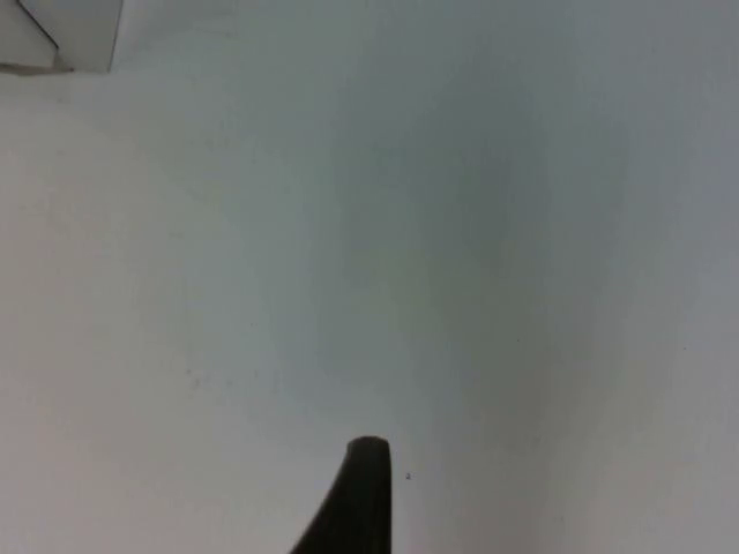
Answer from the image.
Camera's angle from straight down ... 14°
